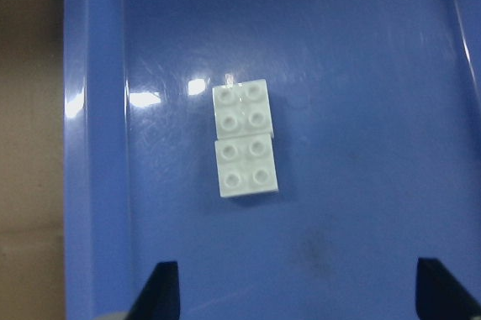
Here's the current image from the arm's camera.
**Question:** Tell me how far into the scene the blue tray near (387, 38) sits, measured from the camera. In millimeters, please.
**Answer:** 248 millimeters

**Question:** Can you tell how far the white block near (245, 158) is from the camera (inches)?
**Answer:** 8.5 inches

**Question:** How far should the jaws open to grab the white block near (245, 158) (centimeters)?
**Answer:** 3.1 centimeters

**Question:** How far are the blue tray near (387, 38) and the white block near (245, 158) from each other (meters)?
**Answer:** 0.120 meters

